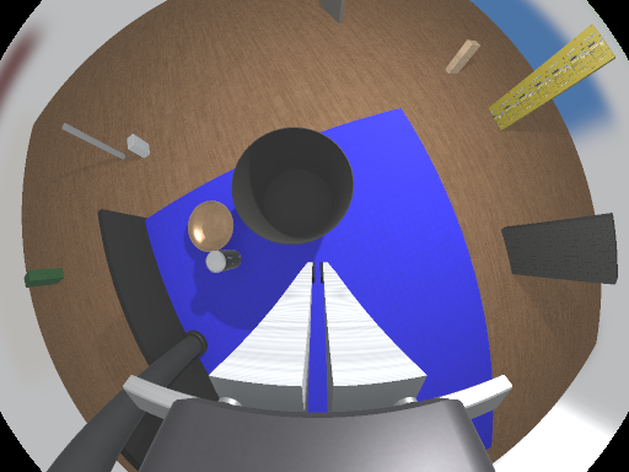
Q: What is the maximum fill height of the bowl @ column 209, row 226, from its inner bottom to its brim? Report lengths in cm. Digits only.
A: 3.5
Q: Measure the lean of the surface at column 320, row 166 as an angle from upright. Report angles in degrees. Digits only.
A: 11
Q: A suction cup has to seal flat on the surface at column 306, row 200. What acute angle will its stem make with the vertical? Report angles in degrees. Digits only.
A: 0
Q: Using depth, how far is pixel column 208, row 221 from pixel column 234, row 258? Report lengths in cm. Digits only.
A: 16.5
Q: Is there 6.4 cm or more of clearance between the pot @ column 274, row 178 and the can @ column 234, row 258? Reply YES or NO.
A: YES
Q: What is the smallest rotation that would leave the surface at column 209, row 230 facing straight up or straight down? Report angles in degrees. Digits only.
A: 1
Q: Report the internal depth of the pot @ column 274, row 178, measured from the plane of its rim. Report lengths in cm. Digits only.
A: 20.1
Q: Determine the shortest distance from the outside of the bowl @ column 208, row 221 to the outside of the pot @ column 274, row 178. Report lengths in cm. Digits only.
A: 7.6
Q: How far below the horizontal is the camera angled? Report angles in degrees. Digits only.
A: 87
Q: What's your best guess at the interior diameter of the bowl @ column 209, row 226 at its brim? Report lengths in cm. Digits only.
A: 14.1
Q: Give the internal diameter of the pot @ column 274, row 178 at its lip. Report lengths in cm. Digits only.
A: 24.1
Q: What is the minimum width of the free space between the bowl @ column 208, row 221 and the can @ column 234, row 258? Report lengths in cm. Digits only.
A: 1.3
